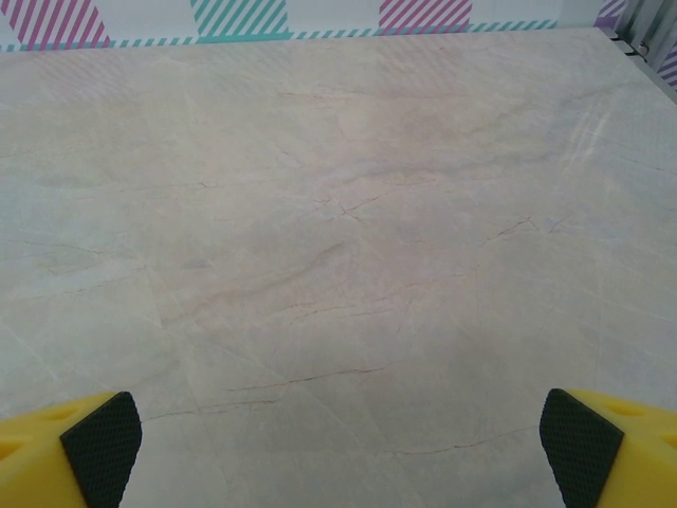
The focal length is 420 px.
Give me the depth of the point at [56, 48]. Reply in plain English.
The estimated depth of the point at [56, 48] from the camera is 37.2 cm.
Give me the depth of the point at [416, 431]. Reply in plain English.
The estimated depth of the point at [416, 431] from the camera is 15.6 cm.
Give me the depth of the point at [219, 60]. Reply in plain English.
The estimated depth of the point at [219, 60] from the camera is 34.8 cm.
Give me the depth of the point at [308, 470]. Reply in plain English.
The estimated depth of the point at [308, 470] from the camera is 14.8 cm.
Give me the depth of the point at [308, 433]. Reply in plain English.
The estimated depth of the point at [308, 433] from the camera is 15.6 cm.
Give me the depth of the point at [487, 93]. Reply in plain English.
The estimated depth of the point at [487, 93] from the camera is 30.5 cm.
